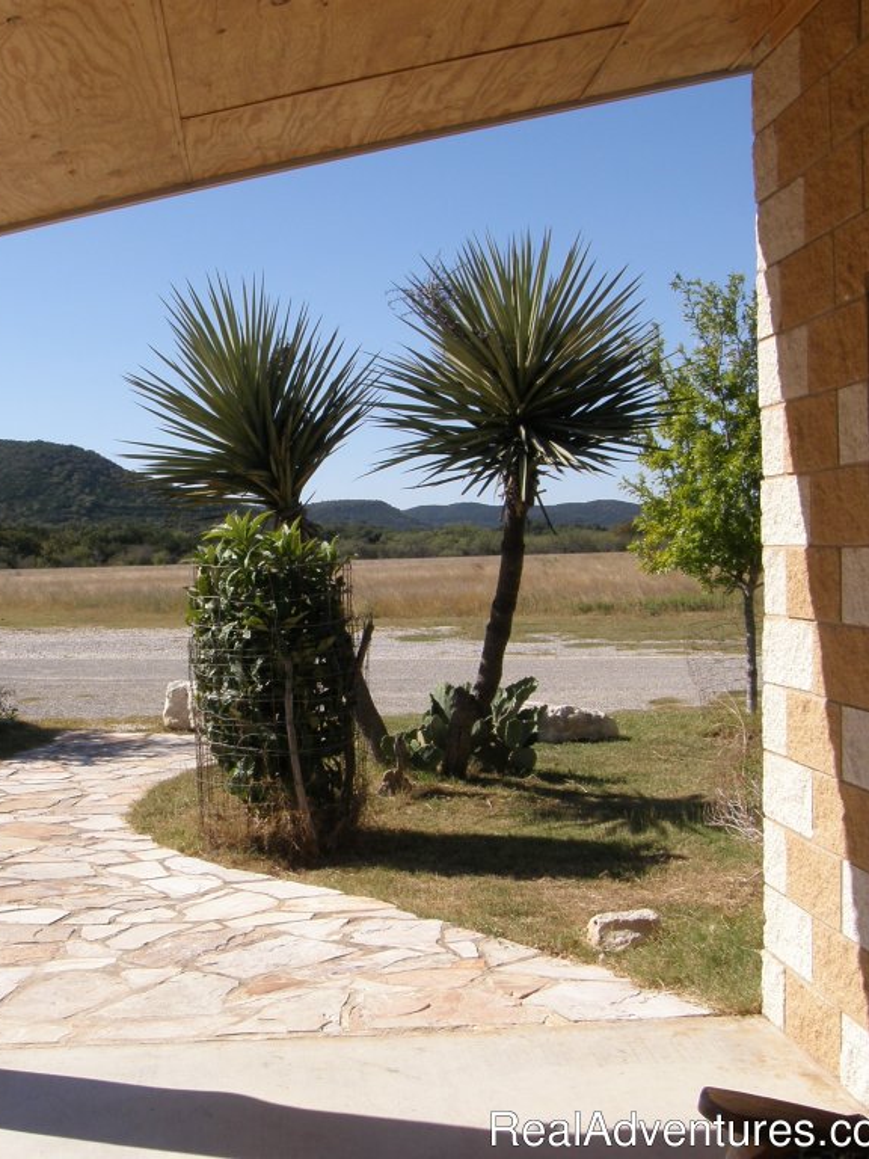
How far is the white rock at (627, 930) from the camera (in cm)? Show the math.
Edge pixels: (585, 935), (660, 927)
True size ≈ 31.0 cm
Size in the image = √((660 - 585)² + (935 - 927)²) = 75 px
Focal length ≈ 1190 px
Distance = focal length · true size / size in the image = 1190 · 31.0 / 75 = 491.9 cm
